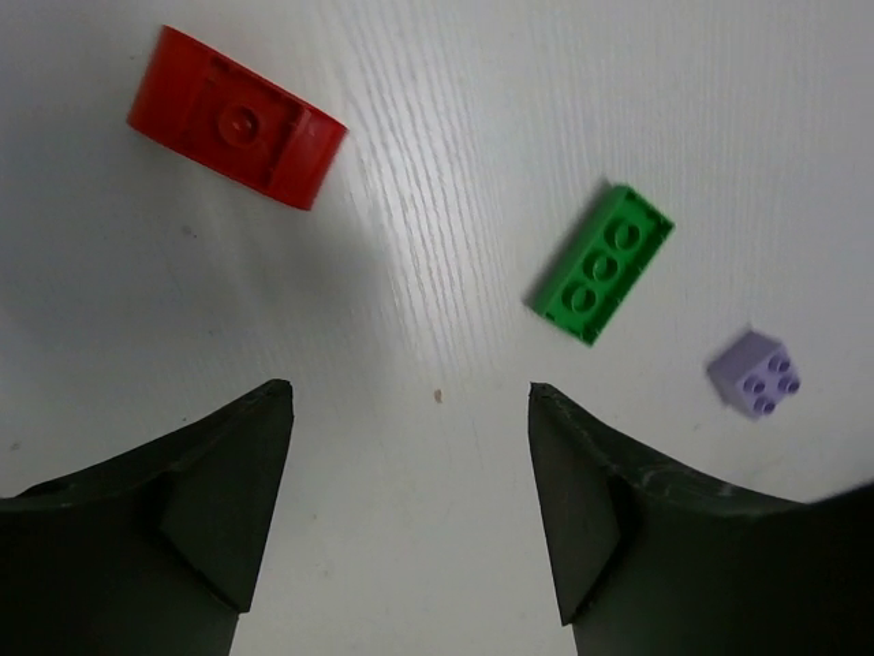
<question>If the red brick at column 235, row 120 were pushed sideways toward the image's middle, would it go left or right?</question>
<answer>right</answer>
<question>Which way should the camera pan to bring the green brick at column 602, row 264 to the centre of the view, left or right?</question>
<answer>right</answer>
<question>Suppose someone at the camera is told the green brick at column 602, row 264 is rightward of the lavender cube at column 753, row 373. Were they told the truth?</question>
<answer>no</answer>
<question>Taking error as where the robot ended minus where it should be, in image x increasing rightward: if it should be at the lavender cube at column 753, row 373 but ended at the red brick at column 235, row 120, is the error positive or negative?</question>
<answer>negative</answer>
